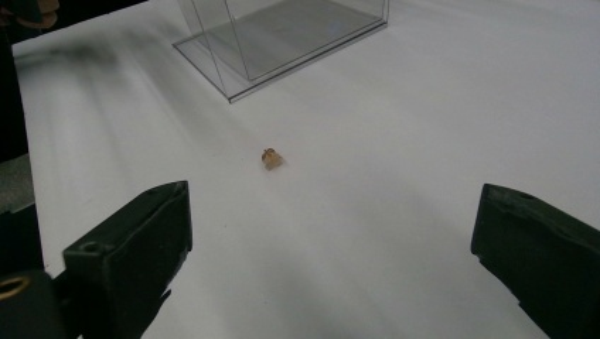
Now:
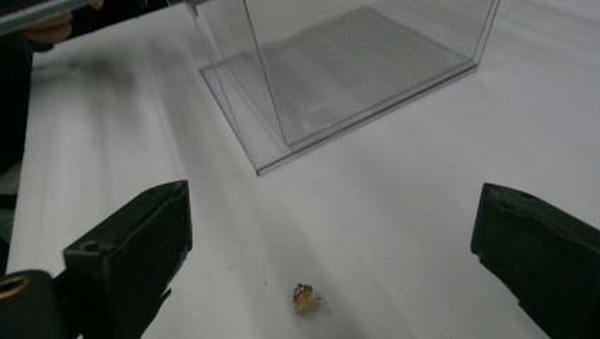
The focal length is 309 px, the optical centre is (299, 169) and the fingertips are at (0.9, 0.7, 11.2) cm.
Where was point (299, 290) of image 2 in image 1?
[265, 151]
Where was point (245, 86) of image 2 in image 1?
[214, 50]
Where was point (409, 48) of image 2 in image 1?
[336, 16]
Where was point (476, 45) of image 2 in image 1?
[382, 8]
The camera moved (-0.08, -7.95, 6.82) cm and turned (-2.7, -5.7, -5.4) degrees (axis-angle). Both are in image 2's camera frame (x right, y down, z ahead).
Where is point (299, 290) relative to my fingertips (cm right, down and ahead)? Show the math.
Match in image 1: (265, 151)
Lens distortion: small
With the camera's turn undone = (265, 151) rotated by (2.7, 5.7, 5.4) degrees = (298, 135)
Parallax in y = 135 - 290 = -155 px
Pixels from centre = 135 - 169 = -34 px
Depth = (focal length * move down - pixels from centre * move ahead) / parallax = (309 * (-7.95) - (-34) * 6.82) / (-155) = (-2456.55 - (-231.88)) / (-155) = -2224.67 / (-155) = 14.4 cm
Right of the camera = (x - centre x) * depth / focal length = (299 - 299) * 14.4 / 309 = 0.0 cm
Down from the camera = (y - centre y) * depth / focal length = (290 - 169) * 14.4 / 309 = 5.6 cm
From the fingertips = (right, down, depth) - fingertips = (0.0, 5.6, 14.4) - (0.9, 0.7, 11.2) = (-0.9, 4.9, 3.2) cm
Is that point where the fingertips would close? no
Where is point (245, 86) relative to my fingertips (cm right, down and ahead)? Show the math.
Match in image 1: (214, 50)
Lens distortion: small
With the camera's turn undone = (214, 50) rotated by (2.7, 5.7, 5.4) degrees = (257, 30)
Parallax in y = 30 - 86 = -56 px
Pixels from centre = 30 - 169 = -139 px
Depth = (focal length * move down - pixels from centre * move ahead) / parallax = (309 * (-7.95) - (-139) * 6.82) / (-56) = (-2456.55 - (-947.98)) / (-56) = -1508.57 / (-56) = 26.9 cm
Right of the camera = (x - centre x) * depth / focal length = (245 - 299) * 26.9 / 309 = -4.7 cm
Down from the camera = (y - centre y) * depth / focal length = (86 - 169) * 26.9 / 309 = -7.2 cm
From the fingertips = (right, down, depth) - fingertips = (-4.7, -7.2, 26.9) - (0.9, 0.7, 11.2) = (-5.6, -7.9, 15.7) cm
Is that point where the fingertips would close? no
